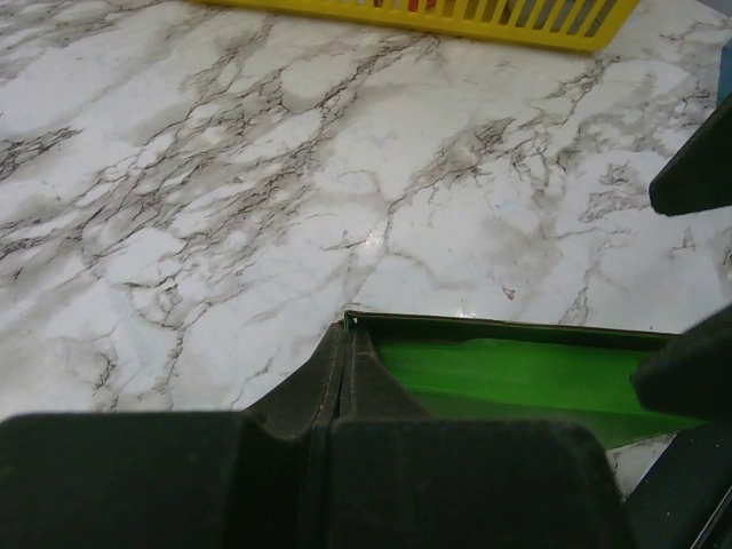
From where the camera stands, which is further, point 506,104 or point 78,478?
point 506,104

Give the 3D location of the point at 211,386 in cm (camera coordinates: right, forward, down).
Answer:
(-7.8, 22.1, 5.2)

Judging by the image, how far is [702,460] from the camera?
0.723 ft

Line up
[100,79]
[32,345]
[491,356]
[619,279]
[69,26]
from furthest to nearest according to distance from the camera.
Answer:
[69,26]
[100,79]
[619,279]
[32,345]
[491,356]

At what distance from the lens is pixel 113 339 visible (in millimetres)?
229

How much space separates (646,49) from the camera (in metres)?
0.395

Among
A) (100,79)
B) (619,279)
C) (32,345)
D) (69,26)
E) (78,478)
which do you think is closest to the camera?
(78,478)

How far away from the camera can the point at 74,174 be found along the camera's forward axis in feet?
0.927

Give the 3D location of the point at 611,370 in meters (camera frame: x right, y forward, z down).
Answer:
(0.085, 0.156, 0.032)

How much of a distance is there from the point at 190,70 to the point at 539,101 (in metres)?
0.272

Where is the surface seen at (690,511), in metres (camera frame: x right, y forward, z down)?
(0.151, 0.208, 0.109)

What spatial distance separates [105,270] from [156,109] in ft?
0.443

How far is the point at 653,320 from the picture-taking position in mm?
256

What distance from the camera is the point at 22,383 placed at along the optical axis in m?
0.215

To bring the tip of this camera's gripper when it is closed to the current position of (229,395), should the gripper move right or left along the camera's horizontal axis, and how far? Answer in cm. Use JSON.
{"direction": "left", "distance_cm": 6.2}

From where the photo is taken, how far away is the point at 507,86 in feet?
1.169

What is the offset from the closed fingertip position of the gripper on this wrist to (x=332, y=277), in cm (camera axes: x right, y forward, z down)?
(-1.5, 10.8, -2.0)

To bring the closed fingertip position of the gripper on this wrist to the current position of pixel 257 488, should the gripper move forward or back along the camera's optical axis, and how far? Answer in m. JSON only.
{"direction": "back", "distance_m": 0.106}

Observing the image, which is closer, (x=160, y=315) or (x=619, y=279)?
(x=160, y=315)

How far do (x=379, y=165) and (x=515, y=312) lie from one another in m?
0.132

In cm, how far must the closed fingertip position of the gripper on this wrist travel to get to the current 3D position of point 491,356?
4.9

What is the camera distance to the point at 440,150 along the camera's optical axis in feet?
1.031

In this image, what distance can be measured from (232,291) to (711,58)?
45.6 centimetres

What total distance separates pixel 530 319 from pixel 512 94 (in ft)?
0.649

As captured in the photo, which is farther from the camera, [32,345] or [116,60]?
[116,60]

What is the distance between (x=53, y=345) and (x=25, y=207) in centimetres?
10.0

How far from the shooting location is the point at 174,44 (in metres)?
0.357
